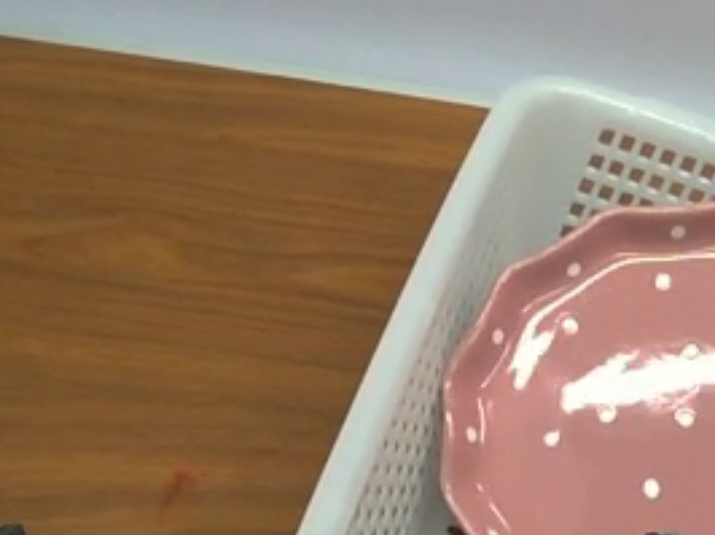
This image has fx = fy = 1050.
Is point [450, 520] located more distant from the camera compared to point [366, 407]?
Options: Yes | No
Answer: Yes
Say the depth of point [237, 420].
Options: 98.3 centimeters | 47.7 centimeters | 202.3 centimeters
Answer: 47.7 centimeters
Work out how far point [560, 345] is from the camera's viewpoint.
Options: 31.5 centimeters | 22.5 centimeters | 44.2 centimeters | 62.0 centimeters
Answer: 44.2 centimeters
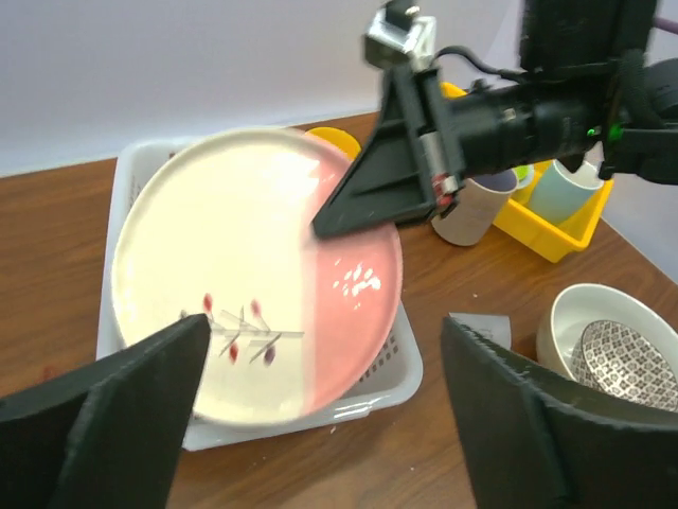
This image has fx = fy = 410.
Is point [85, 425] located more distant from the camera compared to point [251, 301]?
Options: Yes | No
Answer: No
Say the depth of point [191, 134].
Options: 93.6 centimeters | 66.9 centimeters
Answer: 66.9 centimeters
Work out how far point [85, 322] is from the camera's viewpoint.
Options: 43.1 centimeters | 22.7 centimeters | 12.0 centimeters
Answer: 43.1 centimeters
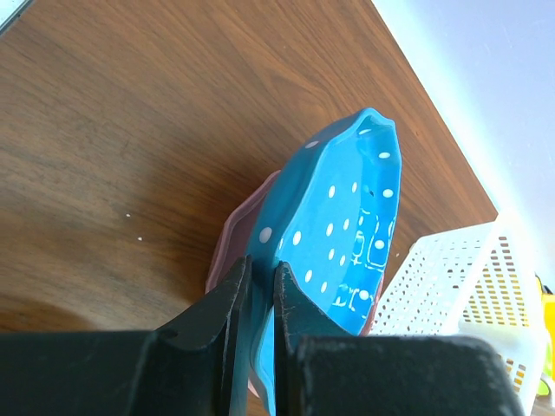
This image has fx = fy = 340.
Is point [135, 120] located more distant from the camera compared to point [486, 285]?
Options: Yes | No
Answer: No
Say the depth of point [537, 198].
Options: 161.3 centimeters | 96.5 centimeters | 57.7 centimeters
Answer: 57.7 centimeters
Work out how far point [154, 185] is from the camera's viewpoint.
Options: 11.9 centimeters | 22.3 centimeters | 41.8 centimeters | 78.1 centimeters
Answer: 22.3 centimeters
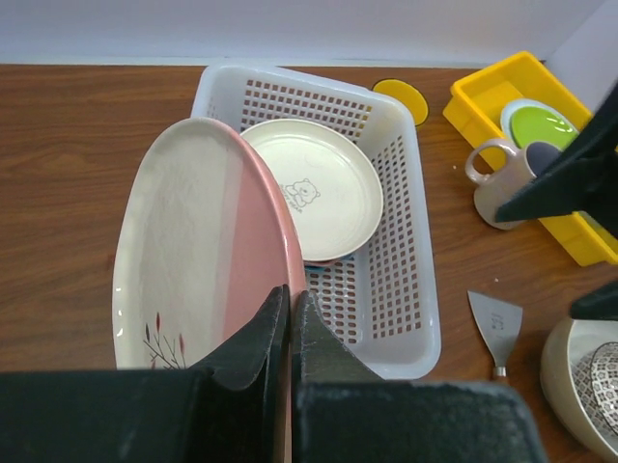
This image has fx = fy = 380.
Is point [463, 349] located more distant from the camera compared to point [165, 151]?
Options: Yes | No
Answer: Yes
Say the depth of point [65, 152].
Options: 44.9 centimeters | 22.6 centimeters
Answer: 44.9 centimeters
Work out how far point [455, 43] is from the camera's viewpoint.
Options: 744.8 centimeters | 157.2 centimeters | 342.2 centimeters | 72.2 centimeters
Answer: 72.2 centimeters
